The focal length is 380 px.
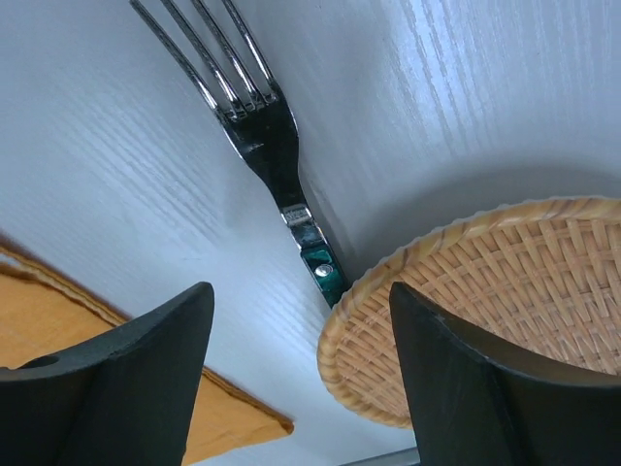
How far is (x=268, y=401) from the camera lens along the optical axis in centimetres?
25.3

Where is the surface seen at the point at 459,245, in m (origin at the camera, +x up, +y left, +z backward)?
(-0.003, -0.056, -0.142)

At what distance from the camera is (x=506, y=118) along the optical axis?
0.427ft

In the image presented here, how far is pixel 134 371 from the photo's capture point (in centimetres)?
8.0

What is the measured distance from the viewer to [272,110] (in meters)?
0.123

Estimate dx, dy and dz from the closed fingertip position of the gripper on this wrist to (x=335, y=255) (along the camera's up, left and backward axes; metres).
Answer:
(0.012, -0.015, -0.019)

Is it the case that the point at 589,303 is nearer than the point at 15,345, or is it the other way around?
the point at 589,303

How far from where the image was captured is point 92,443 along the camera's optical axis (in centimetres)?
6.5

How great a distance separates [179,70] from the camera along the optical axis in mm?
117

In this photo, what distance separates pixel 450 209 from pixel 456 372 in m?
0.085

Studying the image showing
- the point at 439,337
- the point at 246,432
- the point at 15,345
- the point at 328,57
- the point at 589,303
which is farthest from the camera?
the point at 246,432

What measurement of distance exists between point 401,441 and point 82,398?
0.301 m

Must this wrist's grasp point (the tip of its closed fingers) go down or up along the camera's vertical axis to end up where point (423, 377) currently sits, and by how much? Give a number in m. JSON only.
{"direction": "down", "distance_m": 0.020}

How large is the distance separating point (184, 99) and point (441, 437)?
0.123 meters

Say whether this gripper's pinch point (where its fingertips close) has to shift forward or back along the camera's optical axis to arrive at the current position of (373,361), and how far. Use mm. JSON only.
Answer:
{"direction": "forward", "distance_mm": 48}

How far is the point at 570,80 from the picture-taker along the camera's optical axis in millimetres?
122

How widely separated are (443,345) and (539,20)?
0.099 m

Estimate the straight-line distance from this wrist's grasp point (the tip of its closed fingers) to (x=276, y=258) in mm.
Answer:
26

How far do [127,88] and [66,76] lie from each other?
0.018m

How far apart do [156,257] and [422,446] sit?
127 mm

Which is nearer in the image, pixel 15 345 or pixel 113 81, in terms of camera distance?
pixel 113 81

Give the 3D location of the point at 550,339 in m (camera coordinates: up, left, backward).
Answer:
(-0.054, -0.125, -0.196)

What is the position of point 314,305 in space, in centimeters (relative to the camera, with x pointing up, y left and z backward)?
(-3.5, -0.2, -19.1)

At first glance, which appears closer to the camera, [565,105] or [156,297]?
[565,105]

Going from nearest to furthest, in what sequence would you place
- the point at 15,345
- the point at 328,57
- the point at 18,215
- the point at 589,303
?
1. the point at 328,57
2. the point at 18,215
3. the point at 589,303
4. the point at 15,345

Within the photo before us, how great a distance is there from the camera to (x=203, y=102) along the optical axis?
0.124 metres

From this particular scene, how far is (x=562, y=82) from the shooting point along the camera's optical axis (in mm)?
122
